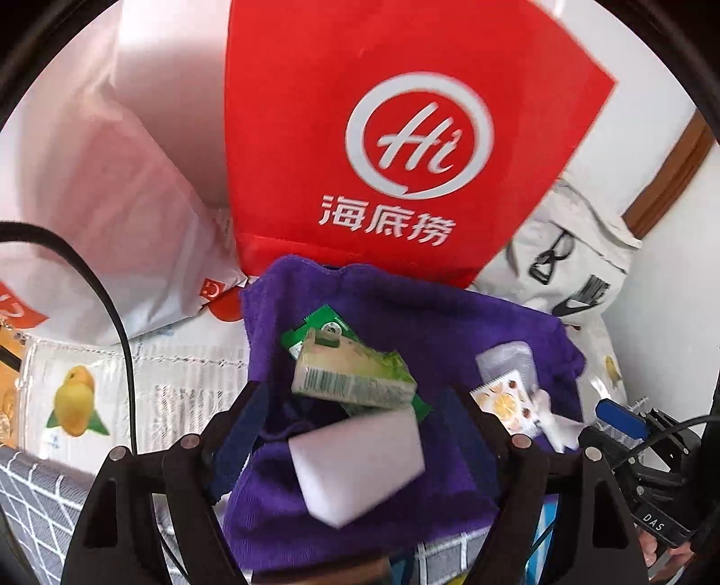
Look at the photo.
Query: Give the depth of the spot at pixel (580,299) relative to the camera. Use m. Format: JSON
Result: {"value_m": 0.267}
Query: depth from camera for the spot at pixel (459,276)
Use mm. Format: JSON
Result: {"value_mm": 246}
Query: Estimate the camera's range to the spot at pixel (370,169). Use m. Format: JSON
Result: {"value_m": 0.150}
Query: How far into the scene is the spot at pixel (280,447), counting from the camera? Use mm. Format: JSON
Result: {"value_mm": 144}
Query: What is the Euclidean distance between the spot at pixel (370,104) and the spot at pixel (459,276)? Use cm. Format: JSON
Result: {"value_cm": 17.7}
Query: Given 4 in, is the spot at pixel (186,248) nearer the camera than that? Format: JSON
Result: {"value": false}
